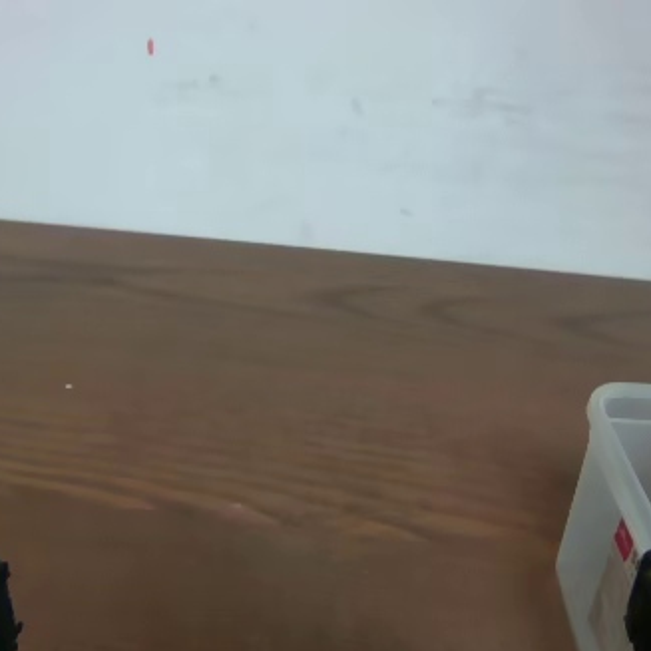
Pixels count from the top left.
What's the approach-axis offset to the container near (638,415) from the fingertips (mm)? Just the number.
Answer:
162
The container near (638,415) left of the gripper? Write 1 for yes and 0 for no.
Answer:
0
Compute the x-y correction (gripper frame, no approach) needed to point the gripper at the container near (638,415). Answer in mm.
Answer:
137 right / 67 down
